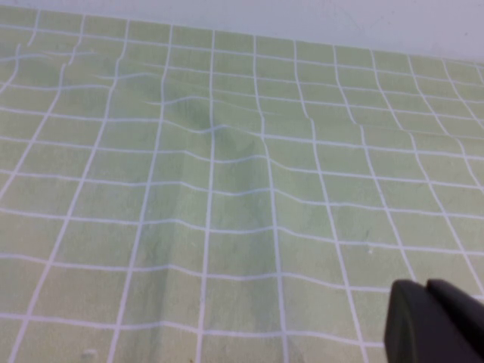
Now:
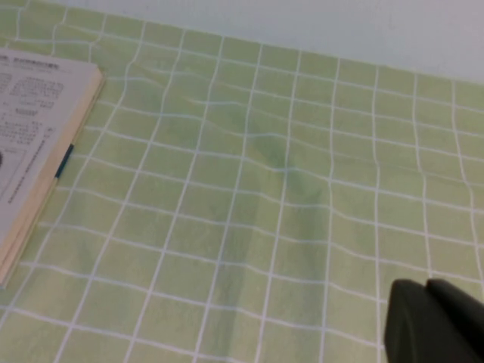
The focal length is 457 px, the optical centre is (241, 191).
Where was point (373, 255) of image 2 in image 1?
[323, 200]
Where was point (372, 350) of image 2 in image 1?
[341, 294]
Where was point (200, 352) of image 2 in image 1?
[123, 323]
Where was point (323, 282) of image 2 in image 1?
[271, 227]
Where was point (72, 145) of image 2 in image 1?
out of view
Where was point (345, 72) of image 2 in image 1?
[262, 47]
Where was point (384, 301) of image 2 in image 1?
[343, 243]
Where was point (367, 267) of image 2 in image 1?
[318, 212]
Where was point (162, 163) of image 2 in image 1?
[63, 132]
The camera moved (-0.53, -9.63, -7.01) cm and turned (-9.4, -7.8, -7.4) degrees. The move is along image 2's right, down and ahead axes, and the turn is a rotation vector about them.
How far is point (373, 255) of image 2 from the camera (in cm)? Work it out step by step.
In image 1: (323, 200)
Lens distortion: small
Without the rotation = (323, 200) rotated by (9.4, 7.8, 7.4) degrees = (393, 139)
Disparity in y = 139 - 255 = -116 px
Pixels from centre = 139 - 191 = -52 px
Depth = (focal length * move down - pixels from centre * move ahead) / disparity = (457 * (-9.63) - (-52) * (-7.01)) / (-116) = (-4400.91 - 364.52) / (-116) = -4765.43 / (-116) = 41.1 cm
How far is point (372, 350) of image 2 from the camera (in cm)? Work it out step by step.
In image 1: (341, 294)
Lens distortion: small
Without the rotation = (341, 294) rotated by (9.4, 7.8, 7.4) degrees = (395, 236)
Disparity in y = 236 - 350 = -114 px
Pixels from centre = 236 - 191 = 45 px
Depth = (focal length * move down - pixels from centre * move ahead) / disparity = (457 * (-9.63) - 45 * (-7.01)) / (-114) = (-4400.91 - (-315.45)) / (-114) = -4085.46 / (-114) = 35.8 cm
